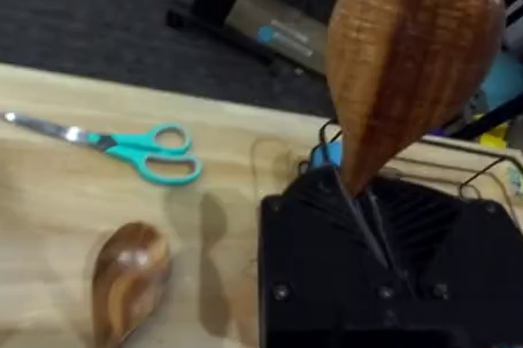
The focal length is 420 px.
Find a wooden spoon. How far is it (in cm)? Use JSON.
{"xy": [133, 258], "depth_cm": 40.0}
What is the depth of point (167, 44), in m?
1.77
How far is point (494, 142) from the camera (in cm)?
183.1
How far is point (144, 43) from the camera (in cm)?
171.2
